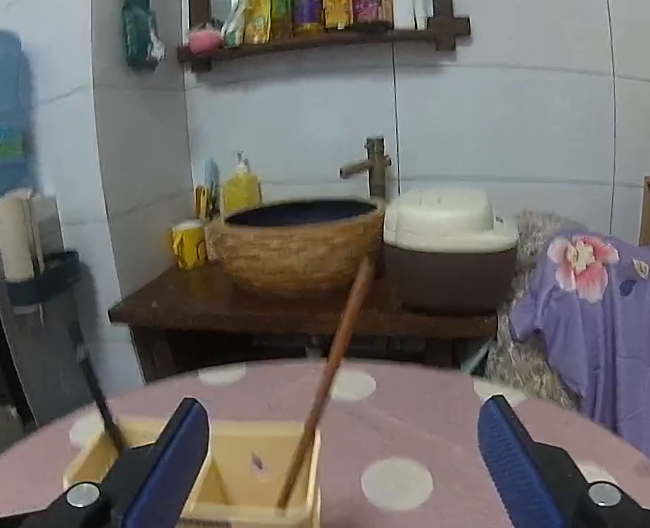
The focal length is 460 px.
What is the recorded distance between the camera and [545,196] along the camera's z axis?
3.619 feet

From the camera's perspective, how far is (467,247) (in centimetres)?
69.0

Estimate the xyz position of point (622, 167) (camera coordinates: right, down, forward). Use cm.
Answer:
(80.0, -27.2, 102.7)

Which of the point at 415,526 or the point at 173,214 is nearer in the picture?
the point at 415,526

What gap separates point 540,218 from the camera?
0.994 metres

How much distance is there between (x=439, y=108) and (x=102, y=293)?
0.949 metres

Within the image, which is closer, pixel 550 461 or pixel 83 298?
pixel 550 461

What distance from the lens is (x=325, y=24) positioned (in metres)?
1.021

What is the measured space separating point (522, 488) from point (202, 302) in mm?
893

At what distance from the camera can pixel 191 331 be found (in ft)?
3.332

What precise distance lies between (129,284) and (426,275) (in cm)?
68.7

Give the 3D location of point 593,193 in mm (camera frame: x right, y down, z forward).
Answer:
(720, -197, 1070)

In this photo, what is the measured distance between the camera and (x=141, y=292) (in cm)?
101.2

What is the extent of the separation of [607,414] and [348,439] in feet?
1.589

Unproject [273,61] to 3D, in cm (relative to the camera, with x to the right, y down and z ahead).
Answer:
(-14.3, -55.2, 115.0)

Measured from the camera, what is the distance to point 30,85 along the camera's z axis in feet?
2.859

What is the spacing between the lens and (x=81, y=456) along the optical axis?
0.759ft

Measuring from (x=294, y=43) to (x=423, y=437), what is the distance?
96.4 cm

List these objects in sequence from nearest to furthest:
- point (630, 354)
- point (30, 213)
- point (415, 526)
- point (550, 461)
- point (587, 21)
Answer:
point (550, 461) < point (415, 526) < point (630, 354) < point (30, 213) < point (587, 21)

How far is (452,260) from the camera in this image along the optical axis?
27.58 inches

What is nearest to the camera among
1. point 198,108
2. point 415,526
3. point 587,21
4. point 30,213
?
point 415,526

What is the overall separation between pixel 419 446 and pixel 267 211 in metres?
0.781

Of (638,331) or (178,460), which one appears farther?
(638,331)
